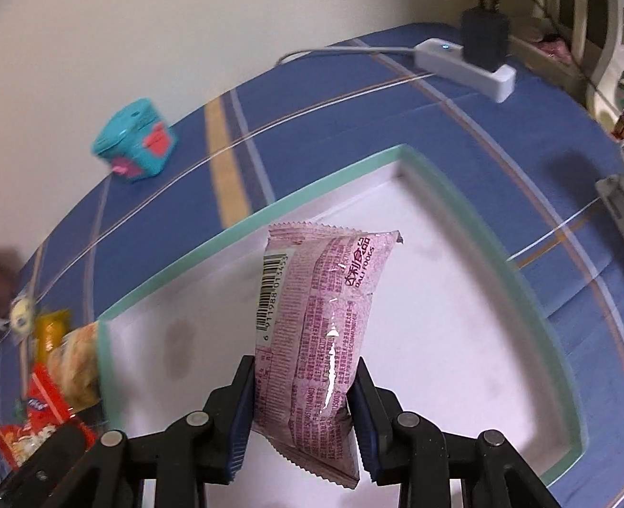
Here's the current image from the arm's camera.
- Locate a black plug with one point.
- column 469, row 60
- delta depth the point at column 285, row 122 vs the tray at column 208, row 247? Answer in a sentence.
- Along the depth axis, the point at column 285, row 122 lies beyond the tray at column 208, row 247 by 8.1cm.
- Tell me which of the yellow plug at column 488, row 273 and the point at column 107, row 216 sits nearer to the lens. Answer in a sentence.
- I don't see the yellow plug anywhere in the frame.
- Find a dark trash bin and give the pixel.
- I can't see the dark trash bin here.
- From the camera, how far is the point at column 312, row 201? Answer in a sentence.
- The range from the camera to the point at column 312, row 201 is 21.1cm.
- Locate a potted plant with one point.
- This photo doesn't show any potted plant.
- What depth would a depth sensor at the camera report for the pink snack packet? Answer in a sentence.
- The estimated depth of the pink snack packet from the camera is 9.1cm.
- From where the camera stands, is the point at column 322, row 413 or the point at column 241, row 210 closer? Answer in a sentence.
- Looking at the point at column 322, row 413 and the point at column 241, row 210, the camera sits closer to the point at column 322, row 413.
